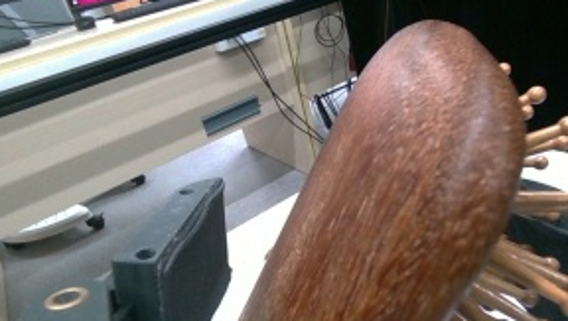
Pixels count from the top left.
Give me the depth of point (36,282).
approximately 1.56 metres

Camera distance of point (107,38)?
approximately 1.18 metres

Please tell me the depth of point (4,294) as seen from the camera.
approximately 1.54 metres

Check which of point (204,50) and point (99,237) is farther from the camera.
point (99,237)

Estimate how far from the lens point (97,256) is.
approximately 1.61 metres

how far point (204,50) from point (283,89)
approximately 0.31 metres

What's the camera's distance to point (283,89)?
approximately 1.52 metres

